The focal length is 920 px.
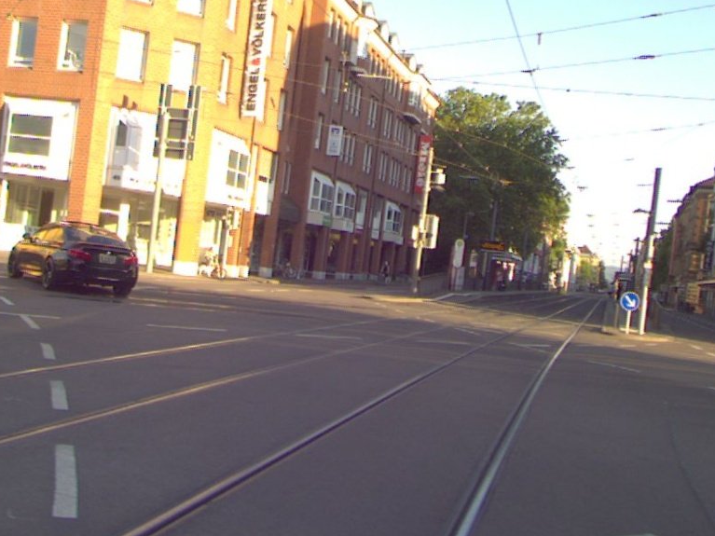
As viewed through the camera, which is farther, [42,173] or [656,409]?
[42,173]

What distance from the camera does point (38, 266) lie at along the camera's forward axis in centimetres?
2015

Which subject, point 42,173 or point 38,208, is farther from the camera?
point 38,208

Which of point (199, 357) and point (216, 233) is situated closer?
point (199, 357)

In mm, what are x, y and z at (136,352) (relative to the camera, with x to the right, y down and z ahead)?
(-2779, 1022, 11355)

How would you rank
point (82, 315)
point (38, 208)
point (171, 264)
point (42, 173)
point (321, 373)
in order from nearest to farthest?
point (321, 373), point (82, 315), point (42, 173), point (171, 264), point (38, 208)

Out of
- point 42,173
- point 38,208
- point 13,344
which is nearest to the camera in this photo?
point 13,344

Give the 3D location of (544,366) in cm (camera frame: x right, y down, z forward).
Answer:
(335, 172, 1704)

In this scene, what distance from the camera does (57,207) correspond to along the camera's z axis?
42.6 metres

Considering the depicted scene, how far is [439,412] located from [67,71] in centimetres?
3255

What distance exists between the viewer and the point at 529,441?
8.78 meters

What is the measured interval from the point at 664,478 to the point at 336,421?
279cm

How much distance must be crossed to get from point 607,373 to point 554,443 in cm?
839

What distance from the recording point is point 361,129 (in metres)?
64.4

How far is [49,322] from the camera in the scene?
13106 millimetres

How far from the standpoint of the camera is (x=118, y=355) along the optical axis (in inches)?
427

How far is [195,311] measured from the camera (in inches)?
730

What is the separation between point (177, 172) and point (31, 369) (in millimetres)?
31328

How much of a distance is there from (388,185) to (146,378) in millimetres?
65546

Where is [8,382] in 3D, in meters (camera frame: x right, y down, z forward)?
(-3.14, 1.00, 8.06)

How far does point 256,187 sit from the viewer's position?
154 feet

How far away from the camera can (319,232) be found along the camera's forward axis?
5927cm

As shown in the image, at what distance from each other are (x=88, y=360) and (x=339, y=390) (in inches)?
113
